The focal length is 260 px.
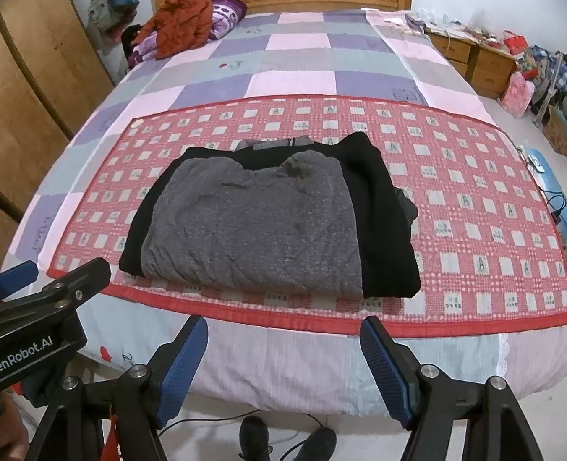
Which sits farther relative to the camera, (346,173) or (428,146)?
(428,146)

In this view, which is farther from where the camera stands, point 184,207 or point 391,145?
point 391,145

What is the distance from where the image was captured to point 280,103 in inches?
30.21

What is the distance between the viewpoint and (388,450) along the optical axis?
0.687 metres

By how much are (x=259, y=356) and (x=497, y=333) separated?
0.462 metres

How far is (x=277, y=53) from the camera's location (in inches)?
40.30

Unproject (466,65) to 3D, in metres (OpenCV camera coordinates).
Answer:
(1.464, -1.395, 1.376)

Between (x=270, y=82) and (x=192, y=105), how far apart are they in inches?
11.97

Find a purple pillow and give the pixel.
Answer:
(225, 16)

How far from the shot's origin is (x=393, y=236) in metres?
0.371

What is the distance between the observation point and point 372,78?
823 mm

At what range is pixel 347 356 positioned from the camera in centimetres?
37.4

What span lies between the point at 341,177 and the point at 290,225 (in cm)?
12.9

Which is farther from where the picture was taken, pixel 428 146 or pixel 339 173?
pixel 428 146

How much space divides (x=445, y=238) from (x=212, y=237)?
45.1cm

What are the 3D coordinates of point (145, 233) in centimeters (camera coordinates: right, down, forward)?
(-26.4, 0.1, 44.4)

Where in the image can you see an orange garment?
(181, 22)

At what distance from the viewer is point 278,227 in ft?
1.355

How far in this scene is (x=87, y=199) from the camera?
26.06 inches

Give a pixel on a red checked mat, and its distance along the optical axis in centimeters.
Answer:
(482, 228), 46.0 centimeters
